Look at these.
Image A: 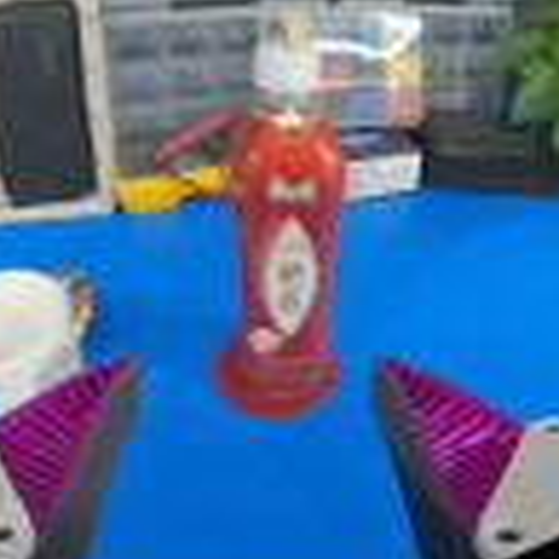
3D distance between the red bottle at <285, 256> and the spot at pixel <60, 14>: 32.1 cm
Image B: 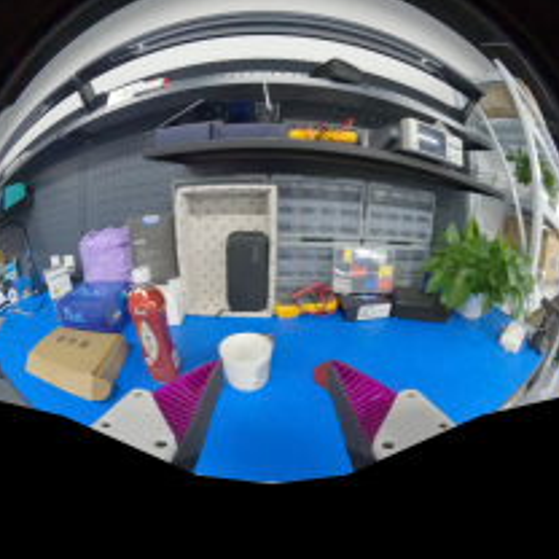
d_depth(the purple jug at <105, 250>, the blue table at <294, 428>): 25.5 cm
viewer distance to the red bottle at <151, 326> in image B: 33.7 cm
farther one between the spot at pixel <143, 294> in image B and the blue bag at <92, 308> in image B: The blue bag at <92, 308> in image B
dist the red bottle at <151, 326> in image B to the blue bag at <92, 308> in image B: 26.7 cm
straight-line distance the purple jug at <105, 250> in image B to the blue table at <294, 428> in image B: 68.7 cm
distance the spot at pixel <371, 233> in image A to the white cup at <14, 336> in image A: 34.1 cm
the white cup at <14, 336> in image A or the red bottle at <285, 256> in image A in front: The red bottle
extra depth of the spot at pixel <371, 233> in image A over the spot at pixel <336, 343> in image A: 11.2 cm
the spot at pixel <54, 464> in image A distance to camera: 9.6 cm
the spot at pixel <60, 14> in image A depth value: 37.9 cm
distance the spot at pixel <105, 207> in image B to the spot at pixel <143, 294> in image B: 74.8 cm
